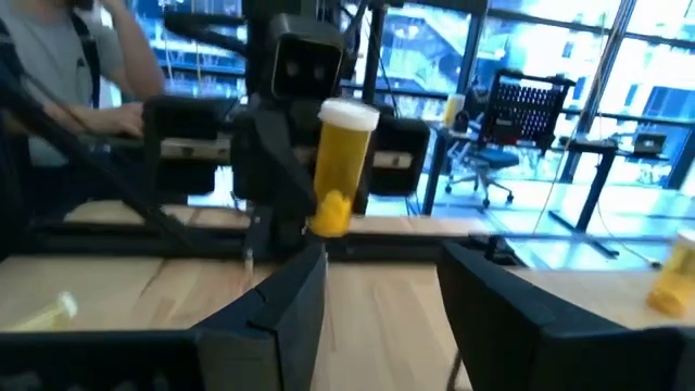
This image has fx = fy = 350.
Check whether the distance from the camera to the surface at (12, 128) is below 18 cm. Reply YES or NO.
NO
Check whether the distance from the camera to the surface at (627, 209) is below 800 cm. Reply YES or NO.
YES
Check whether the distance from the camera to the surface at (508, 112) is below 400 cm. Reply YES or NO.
YES
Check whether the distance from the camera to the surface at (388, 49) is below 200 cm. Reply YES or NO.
NO
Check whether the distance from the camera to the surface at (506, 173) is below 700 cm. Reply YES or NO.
YES
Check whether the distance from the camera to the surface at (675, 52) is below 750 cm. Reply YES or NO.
YES
